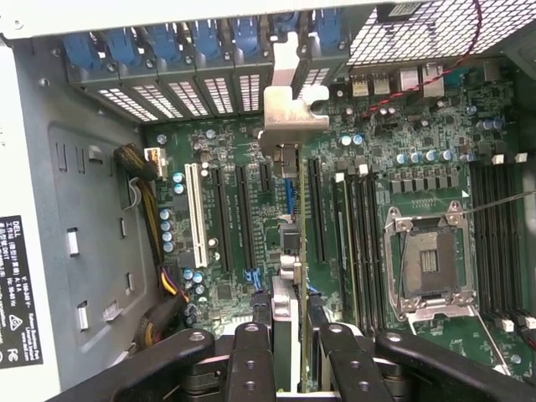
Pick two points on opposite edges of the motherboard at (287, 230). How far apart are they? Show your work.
Actual size ≈ 31.4 cm
Edges: (162, 235), (519, 223)
Apparent size = √((519 − 162)² + (235 − 223)²) = 357 px
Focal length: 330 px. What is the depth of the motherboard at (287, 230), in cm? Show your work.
Distance = focal length × actual size / apparent size = 330 × 31.4 / 357 = 29.0 cm
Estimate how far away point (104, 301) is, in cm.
19.0
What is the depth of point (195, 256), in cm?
27.1
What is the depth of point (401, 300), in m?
0.288
